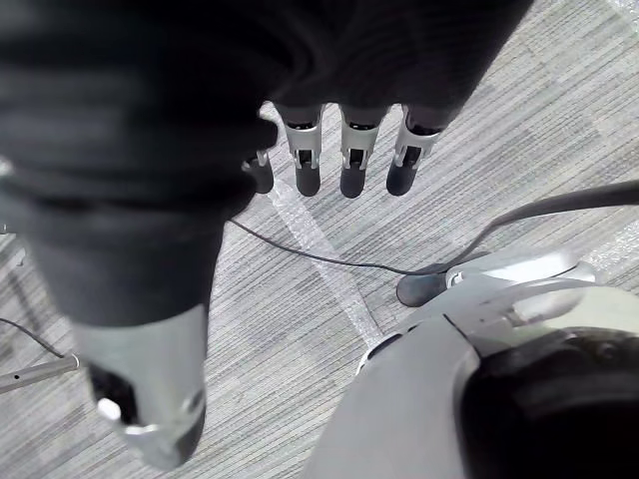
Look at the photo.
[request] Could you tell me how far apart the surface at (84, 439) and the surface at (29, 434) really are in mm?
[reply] 205
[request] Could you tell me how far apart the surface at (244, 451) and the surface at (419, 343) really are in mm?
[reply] 705
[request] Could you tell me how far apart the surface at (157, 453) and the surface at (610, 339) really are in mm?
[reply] 138
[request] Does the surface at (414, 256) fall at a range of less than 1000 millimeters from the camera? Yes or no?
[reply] Yes.
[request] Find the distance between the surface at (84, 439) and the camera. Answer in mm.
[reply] 750
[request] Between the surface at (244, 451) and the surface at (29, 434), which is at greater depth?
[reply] surface at (29, 434)
